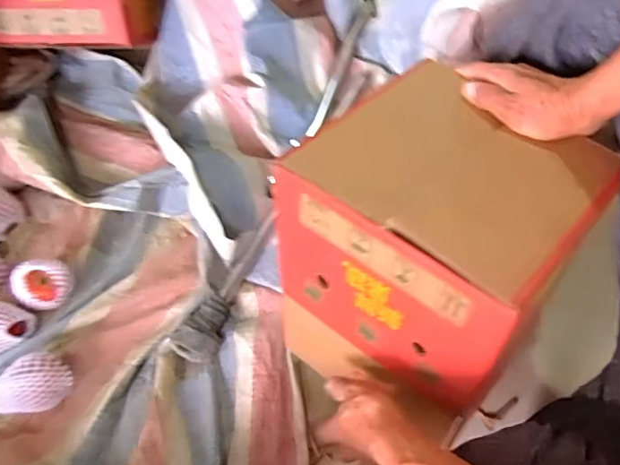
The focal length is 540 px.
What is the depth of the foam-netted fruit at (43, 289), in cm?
75.2
